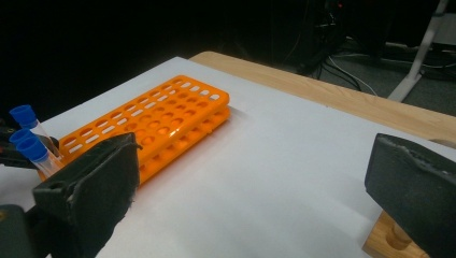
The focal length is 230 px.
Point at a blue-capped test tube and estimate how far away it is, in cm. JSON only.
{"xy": [23, 113], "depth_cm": 21.5}
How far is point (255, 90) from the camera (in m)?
0.427
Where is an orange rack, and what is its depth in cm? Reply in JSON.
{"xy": [176, 113], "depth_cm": 32.0}
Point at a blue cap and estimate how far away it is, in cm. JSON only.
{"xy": [30, 147], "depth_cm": 19.4}
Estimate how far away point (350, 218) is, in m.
0.227
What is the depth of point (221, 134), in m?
0.347
